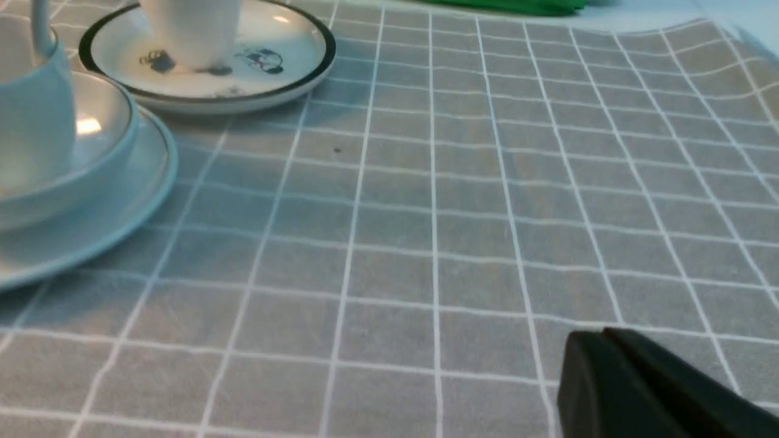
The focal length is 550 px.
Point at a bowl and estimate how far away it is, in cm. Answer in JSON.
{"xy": [106, 110], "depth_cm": 33.3}
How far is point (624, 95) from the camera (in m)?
0.484
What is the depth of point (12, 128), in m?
0.258
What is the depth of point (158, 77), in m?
0.419
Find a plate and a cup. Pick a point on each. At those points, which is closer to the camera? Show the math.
Plate: pixel (282, 56), depth ≈ 46.0 cm
Cup: pixel (193, 25), depth ≈ 39.3 cm
Depths: 39.3 < 46.0
Closer: cup
